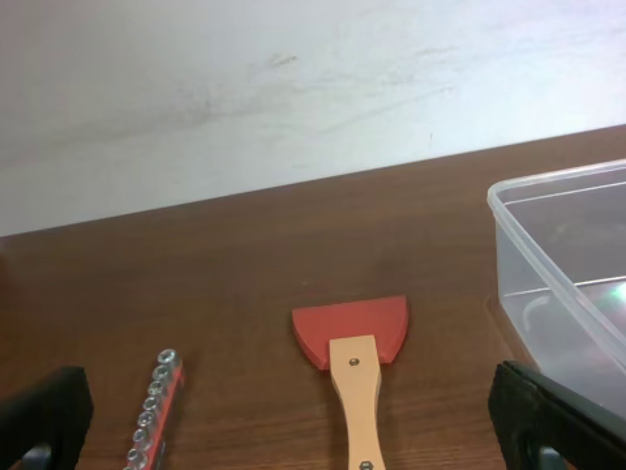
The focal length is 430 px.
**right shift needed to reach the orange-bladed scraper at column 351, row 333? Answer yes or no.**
Yes.

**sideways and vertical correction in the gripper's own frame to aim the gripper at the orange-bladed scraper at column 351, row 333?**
Right by 4.5 centimetres / down by 14.1 centimetres.

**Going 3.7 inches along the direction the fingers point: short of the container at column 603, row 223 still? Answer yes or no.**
Yes.

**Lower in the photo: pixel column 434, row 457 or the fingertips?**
Pixel column 434, row 457.

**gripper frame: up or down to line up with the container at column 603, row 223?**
Down.

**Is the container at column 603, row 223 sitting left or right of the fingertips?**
Right.

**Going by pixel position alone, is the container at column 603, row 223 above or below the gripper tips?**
Above.

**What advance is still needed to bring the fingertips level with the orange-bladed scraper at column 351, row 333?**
19.2 centimetres.

